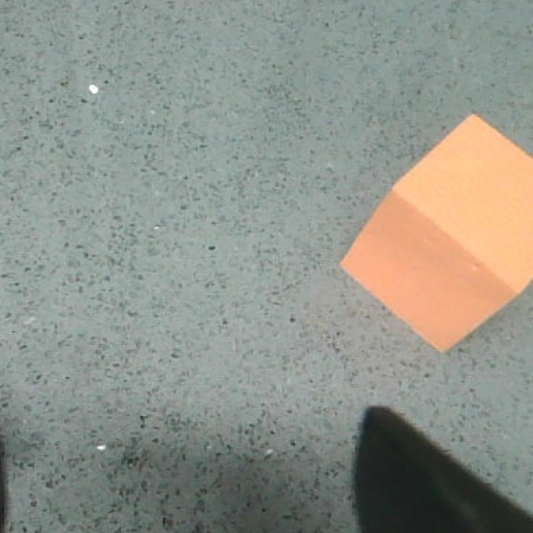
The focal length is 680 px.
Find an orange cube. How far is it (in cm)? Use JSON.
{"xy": [468, 227], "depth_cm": 26.1}
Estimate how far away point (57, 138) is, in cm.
32.6
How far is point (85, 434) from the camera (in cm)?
26.4
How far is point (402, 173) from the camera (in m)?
0.348
